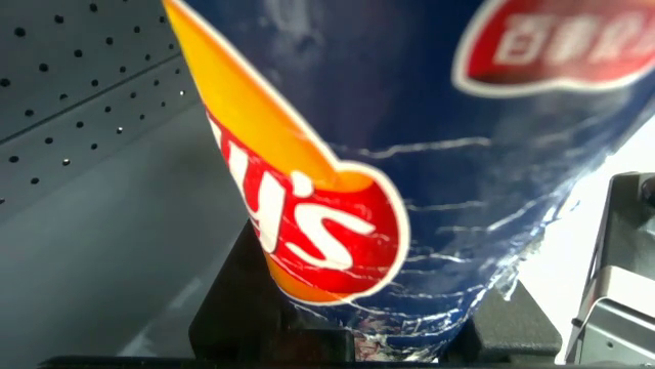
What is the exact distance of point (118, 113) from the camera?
11.53 inches

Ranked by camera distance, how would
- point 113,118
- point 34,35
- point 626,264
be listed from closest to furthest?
point 34,35 < point 113,118 < point 626,264

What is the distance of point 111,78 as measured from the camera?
0.899 ft

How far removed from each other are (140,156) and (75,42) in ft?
0.352

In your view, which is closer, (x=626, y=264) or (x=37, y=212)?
(x=37, y=212)

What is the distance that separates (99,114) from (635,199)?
651mm

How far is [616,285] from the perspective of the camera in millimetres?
383

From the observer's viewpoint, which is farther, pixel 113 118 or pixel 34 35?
pixel 113 118

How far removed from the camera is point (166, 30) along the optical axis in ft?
0.960

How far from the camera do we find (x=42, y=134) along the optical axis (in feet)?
0.822

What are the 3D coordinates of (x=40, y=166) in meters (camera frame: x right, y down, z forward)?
(-0.225, -0.017, 0.259)

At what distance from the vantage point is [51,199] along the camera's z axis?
0.274m

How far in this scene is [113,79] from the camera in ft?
0.906

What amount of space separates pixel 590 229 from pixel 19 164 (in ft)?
2.184

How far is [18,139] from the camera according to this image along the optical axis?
0.240 meters

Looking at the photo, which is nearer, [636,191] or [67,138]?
[67,138]

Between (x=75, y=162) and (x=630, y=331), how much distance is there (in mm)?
580

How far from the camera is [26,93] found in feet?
0.757

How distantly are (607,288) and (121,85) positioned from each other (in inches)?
21.61

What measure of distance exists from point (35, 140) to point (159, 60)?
0.117 metres

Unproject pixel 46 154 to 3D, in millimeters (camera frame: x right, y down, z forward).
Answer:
(-219, -27, 259)

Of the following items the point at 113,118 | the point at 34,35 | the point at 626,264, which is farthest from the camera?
the point at 626,264

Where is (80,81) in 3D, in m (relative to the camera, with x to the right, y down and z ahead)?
(-0.191, -0.083, 0.256)
